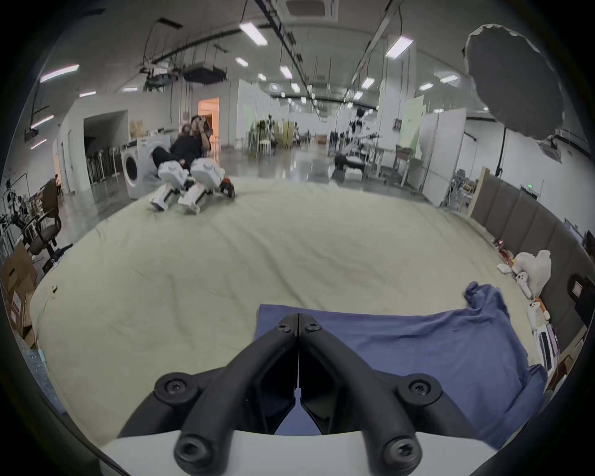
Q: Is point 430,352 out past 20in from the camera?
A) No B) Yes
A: A) No
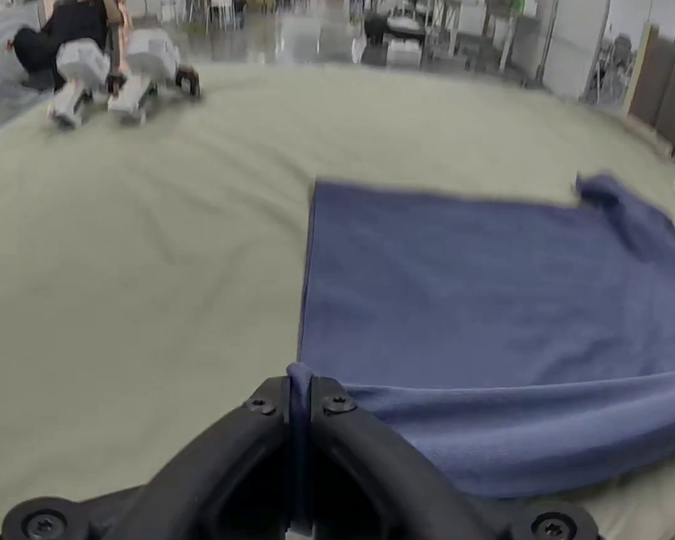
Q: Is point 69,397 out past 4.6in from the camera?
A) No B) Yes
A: B) Yes
